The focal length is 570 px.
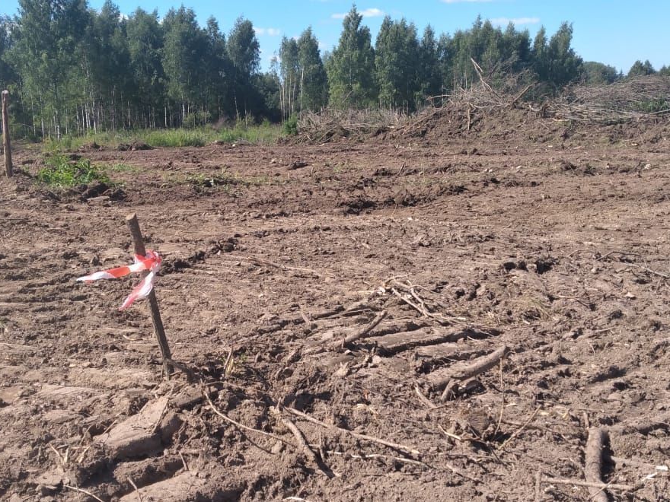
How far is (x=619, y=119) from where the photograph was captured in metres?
17.5

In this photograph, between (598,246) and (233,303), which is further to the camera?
(598,246)

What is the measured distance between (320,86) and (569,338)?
4548 centimetres

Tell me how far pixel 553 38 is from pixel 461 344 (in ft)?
195

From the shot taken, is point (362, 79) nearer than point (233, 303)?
No

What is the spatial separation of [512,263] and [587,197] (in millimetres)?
4300

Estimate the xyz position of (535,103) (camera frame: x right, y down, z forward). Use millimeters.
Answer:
(6744, -4992, 19490)

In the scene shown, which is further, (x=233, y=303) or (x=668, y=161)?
(x=668, y=161)

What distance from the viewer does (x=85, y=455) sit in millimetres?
2821

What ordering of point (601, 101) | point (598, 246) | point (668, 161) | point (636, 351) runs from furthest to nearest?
point (601, 101) → point (668, 161) → point (598, 246) → point (636, 351)

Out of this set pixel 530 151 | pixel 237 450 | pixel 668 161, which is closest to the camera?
pixel 237 450

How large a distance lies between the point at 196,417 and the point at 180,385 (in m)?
0.35

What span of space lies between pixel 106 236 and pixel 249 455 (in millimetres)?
5193

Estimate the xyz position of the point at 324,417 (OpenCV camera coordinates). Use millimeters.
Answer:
(-63, 974, 3325)

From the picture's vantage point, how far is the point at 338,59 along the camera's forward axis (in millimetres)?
40617

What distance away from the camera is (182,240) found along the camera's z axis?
23.5ft

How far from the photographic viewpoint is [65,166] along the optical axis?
35.2 ft

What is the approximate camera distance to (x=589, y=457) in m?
3.05

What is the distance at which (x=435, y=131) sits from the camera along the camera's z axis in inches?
755

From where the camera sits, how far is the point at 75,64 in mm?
29368

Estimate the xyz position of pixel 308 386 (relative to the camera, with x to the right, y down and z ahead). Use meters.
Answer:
(-0.17, 0.86, 3.61)

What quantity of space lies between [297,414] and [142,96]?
128ft

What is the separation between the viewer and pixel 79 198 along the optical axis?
31.2 ft
